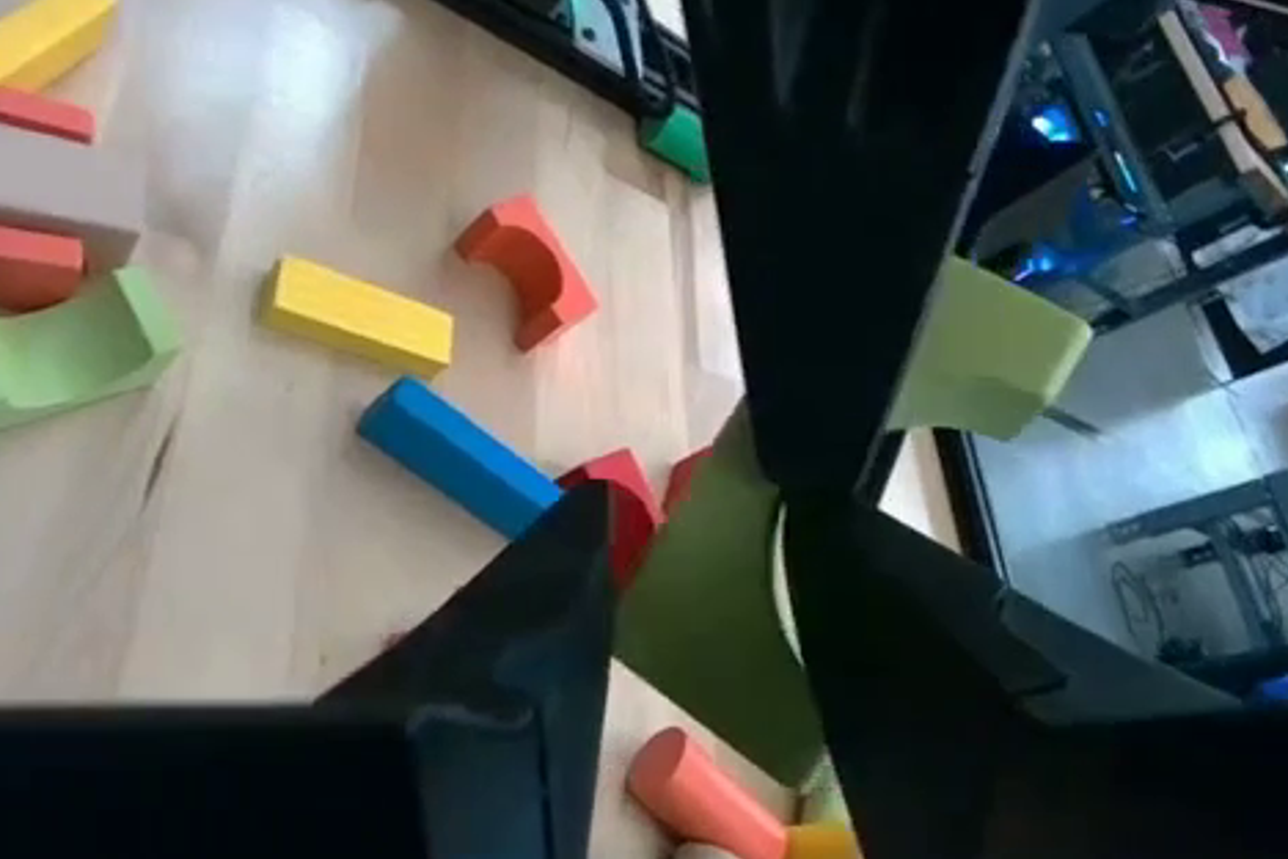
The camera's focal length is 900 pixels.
The green arch block seen at (6,370) would fall on which page of a book spread, left or right, if the image is printed mirrored?
Right.

Which way would a fan aimed from the yellow block seen at (331,309) at the green arch block seen at (6,370) push the air, left or right as seen by the camera?
Left.

If someone looks at this photo as it is, which side, left or right, should they search for the yellow block seen at (331,309)?
Left.

